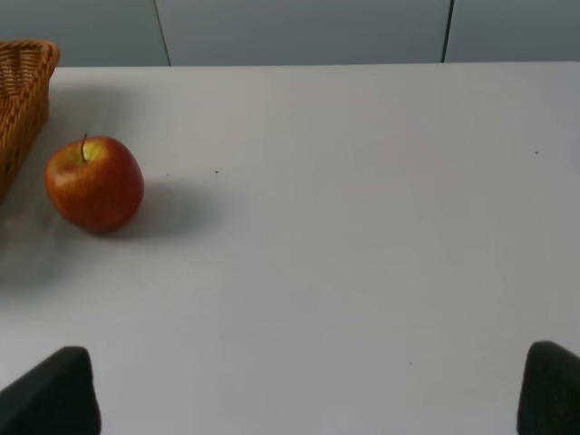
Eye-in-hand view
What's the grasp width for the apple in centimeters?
7.8cm

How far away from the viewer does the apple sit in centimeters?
47.0cm

